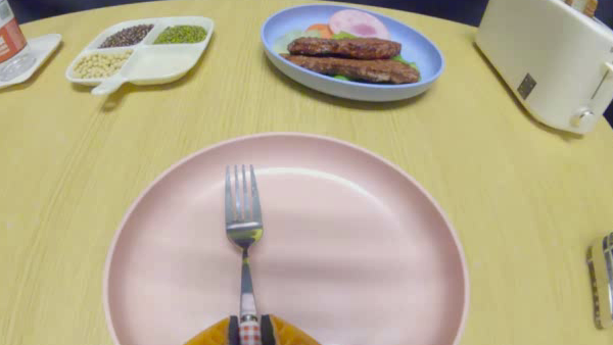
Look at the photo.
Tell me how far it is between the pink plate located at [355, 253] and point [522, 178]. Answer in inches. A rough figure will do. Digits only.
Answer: 8
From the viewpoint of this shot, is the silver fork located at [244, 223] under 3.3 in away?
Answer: nope
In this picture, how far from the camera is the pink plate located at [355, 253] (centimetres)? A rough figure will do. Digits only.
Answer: 20
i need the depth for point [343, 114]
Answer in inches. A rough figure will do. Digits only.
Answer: 12
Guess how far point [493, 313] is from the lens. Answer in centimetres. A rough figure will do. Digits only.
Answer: 18
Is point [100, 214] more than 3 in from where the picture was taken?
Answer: yep
